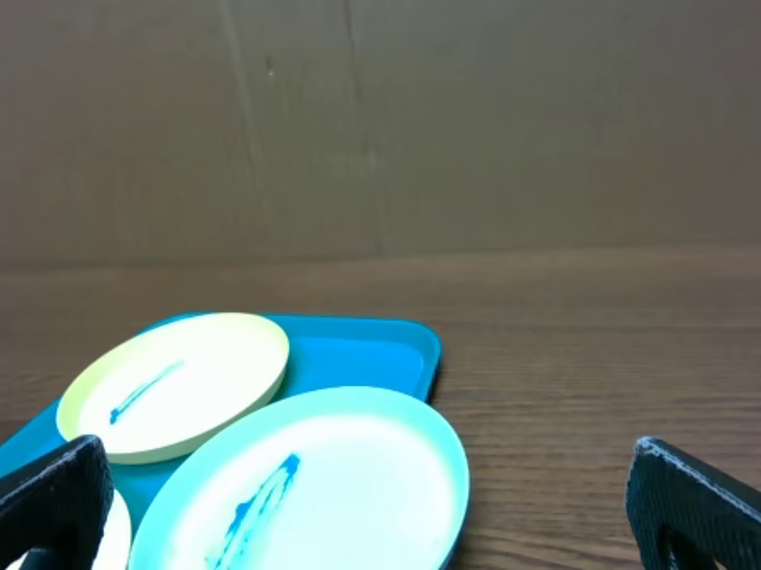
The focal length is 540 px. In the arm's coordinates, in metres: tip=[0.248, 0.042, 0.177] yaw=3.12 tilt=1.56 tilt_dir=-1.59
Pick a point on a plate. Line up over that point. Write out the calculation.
Plate: pixel (325, 487)
Spot straight below the gripper: below the image
Error right in the image: about -0.054 m
Error up in the image: about 0.169 m
Image right, in the arm's axes = (cos(yaw), sin(yaw)) = (cos(3.12), sin(3.12)) = (-1.000, 0.022)
Image up, in the arm's axes = (-sin(yaw), cos(yaw)) = (-0.022, -1.000)
Move = error right * image right + error up * image up = -0.054 * (-1.000, 0.022) + 0.169 * (-0.022, -1.000) = (0.050, -0.170) m
Target = tip + move = (0.248, 0.042) + (0.050, -0.170) = (0.298, -0.128) m
Distance to move = sqrt(0.050^2 + (-0.170)^2) = 0.177 m
Lined up already (within 0.02 m)? 0.177 >= 0.02, so no
